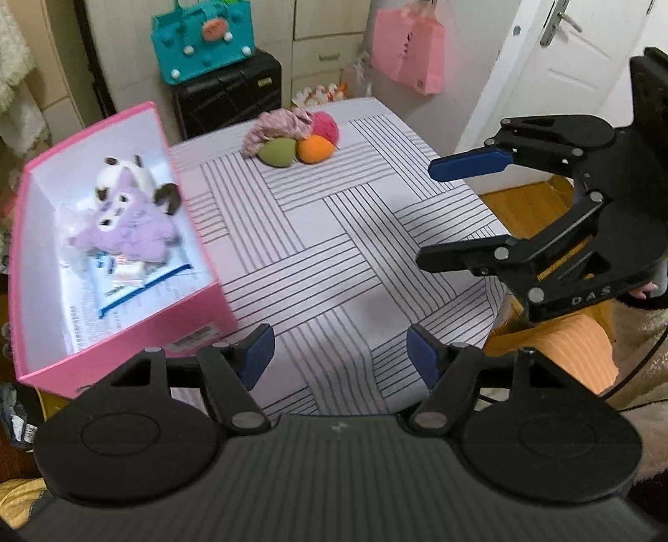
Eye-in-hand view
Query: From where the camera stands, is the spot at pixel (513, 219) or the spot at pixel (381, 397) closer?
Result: The spot at pixel (381, 397)
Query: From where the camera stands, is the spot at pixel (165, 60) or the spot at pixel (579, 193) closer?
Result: The spot at pixel (579, 193)
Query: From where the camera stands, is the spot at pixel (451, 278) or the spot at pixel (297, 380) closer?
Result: The spot at pixel (297, 380)
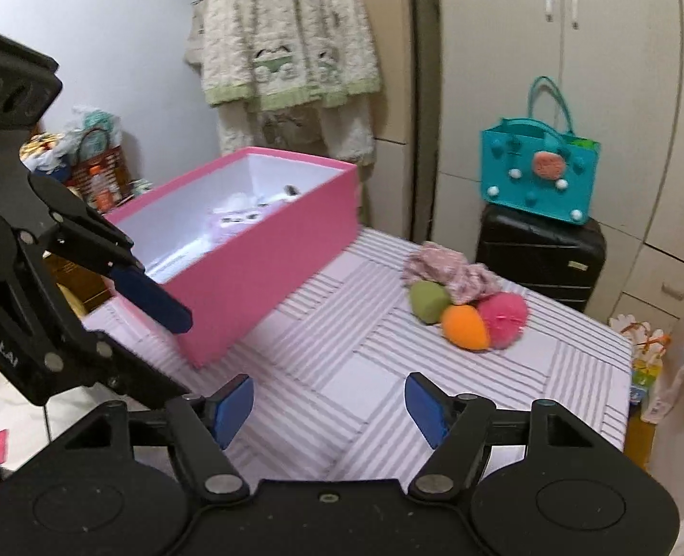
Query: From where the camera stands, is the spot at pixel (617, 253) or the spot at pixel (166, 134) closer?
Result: The spot at pixel (617, 253)
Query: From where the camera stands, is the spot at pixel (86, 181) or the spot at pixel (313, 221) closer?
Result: The spot at pixel (313, 221)
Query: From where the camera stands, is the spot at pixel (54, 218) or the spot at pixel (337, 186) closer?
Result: The spot at pixel (54, 218)
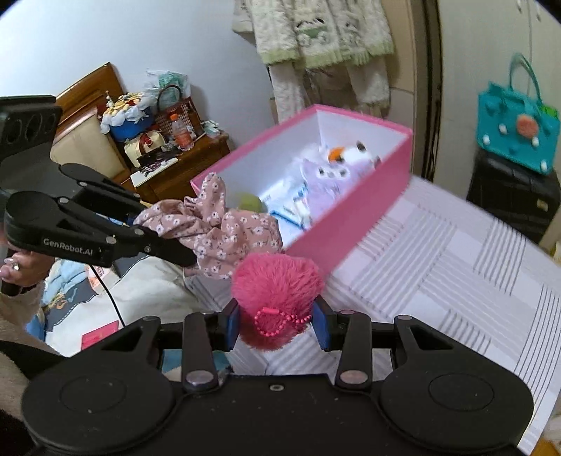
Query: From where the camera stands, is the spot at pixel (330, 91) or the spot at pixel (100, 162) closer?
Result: The spot at pixel (100, 162)
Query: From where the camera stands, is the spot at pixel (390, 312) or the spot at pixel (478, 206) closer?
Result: The spot at pixel (390, 312)
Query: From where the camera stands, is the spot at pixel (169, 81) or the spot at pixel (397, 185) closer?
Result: The spot at pixel (397, 185)
